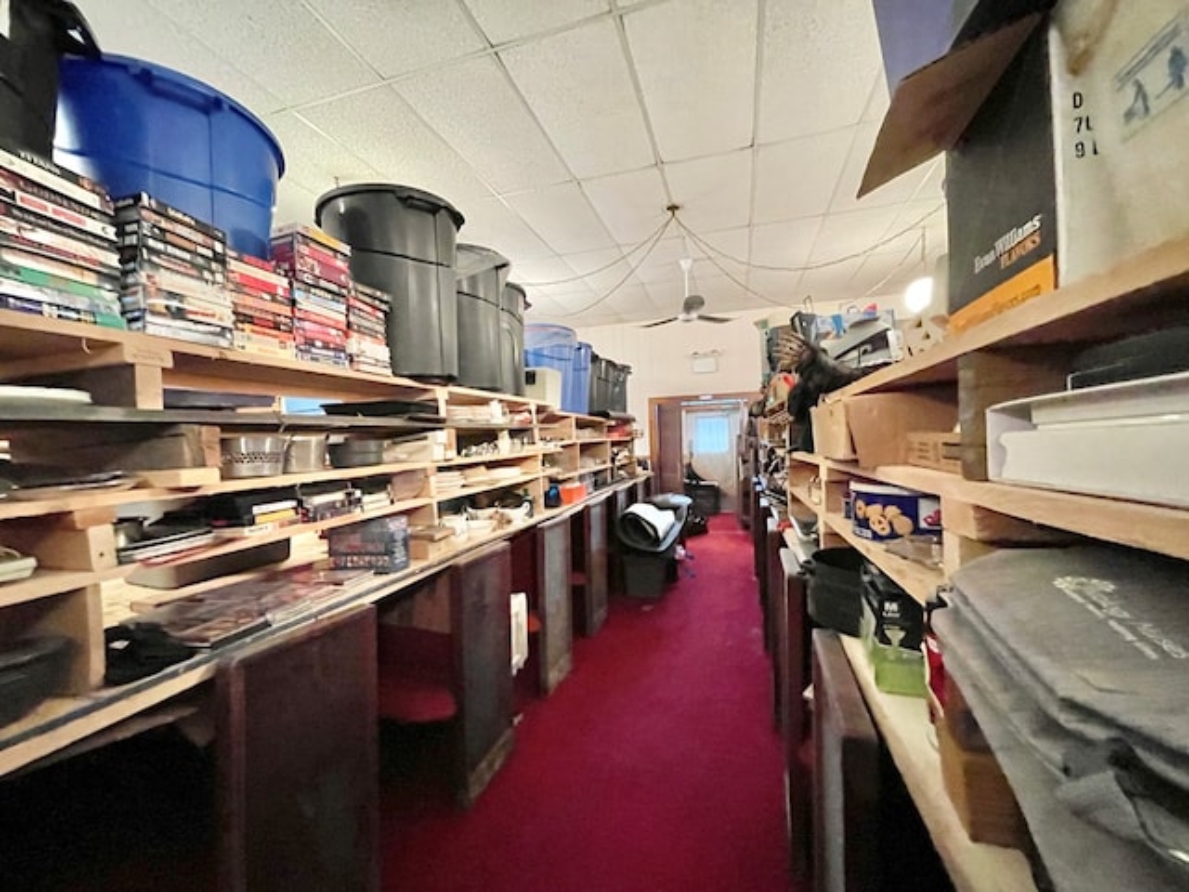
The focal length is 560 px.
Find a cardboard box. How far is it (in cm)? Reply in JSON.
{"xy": [981, 794], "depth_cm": 82.1}
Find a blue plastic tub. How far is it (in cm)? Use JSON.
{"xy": [169, 144], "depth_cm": 123.7}
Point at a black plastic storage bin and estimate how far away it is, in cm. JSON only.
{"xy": [404, 268], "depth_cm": 178.9}
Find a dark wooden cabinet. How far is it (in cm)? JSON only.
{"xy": [482, 664], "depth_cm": 190.3}
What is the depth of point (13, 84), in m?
1.001
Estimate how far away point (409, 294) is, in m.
1.805
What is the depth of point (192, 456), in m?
1.219
